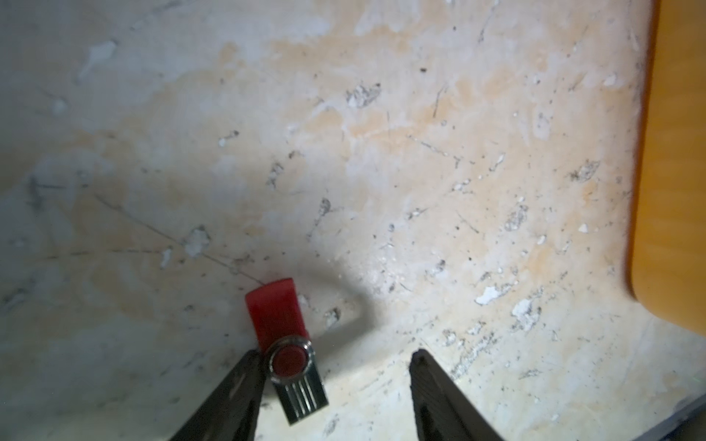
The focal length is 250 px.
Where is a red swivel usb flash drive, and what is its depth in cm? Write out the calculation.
Location: (282, 335)
Endpoints: (267, 284), (305, 416)
Size in the image = √((305 − 267)² + (416 − 284)²) = 137 px
Real size ≈ 5.1 cm
Depth = focal length × real size / size in the image = 250 × 5.1 / 137 = 9.3 cm
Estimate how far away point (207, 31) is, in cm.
7.6
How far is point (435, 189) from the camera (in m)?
0.109
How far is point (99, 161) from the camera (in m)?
0.073
